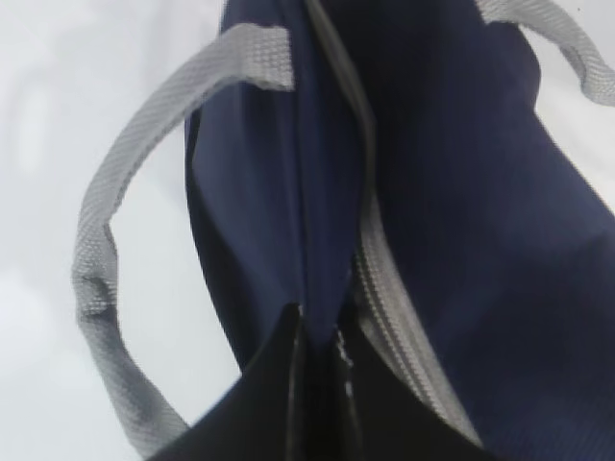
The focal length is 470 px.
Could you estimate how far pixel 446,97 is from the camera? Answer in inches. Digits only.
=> 7
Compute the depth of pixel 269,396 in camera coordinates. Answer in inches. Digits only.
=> 3
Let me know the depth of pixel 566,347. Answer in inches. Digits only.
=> 8
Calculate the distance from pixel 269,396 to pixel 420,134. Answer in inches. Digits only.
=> 5
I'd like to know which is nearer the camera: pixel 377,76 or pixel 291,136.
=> pixel 291,136
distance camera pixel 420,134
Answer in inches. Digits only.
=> 7
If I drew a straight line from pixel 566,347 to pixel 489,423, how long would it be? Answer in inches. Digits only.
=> 2
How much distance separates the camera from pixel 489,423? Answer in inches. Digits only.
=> 7
